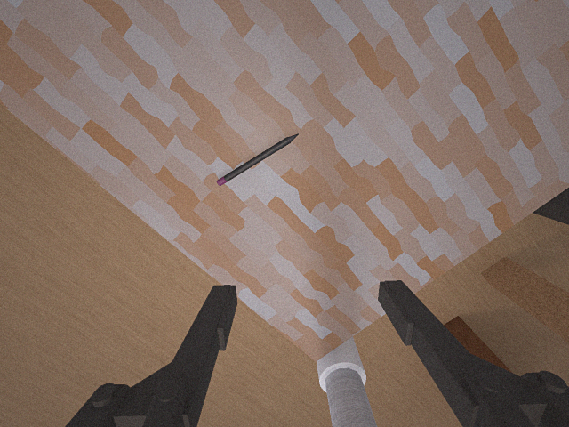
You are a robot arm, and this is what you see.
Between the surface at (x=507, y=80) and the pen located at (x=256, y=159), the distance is 34 centimetres.
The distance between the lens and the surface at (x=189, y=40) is 30 centimetres.
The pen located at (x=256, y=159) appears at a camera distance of 34 centimetres.
